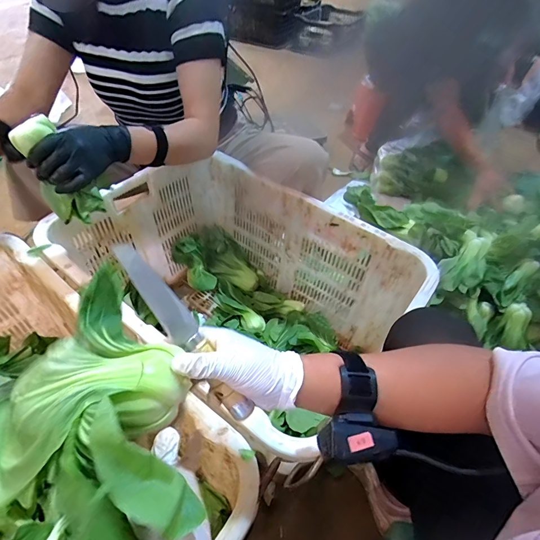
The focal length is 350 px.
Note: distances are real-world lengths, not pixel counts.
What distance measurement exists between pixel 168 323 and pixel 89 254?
0.545 metres

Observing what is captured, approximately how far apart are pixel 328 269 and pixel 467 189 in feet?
2.500

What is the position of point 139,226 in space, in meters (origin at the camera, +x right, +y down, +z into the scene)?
(-0.317, -0.106, 0.843)

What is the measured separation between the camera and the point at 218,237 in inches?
38.79

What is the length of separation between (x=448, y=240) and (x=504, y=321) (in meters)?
0.236

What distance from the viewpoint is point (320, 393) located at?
32.4 centimetres

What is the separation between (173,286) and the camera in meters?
1.020

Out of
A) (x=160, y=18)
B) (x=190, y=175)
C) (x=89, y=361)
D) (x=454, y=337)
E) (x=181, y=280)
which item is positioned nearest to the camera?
(x=89, y=361)

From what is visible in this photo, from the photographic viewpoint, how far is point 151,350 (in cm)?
29.6

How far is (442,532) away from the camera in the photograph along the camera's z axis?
1.469 ft

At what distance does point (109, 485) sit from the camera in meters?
0.219

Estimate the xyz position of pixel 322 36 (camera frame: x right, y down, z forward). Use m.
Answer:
(0.371, -1.645, 2.440)

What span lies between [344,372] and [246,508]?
19.6 cm

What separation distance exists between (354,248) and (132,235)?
52.5 centimetres

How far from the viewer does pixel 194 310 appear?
38.28 inches

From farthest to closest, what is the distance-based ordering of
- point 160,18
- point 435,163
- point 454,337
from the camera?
point 435,163 → point 454,337 → point 160,18

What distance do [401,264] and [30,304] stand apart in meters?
0.780

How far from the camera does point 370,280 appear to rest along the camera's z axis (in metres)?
0.781

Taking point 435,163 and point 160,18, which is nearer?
point 160,18

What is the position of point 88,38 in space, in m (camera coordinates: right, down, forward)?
(-0.357, -0.454, 0.680)

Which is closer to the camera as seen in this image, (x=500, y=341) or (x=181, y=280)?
(x=500, y=341)

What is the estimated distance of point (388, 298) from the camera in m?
0.773

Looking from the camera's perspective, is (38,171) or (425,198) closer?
(38,171)
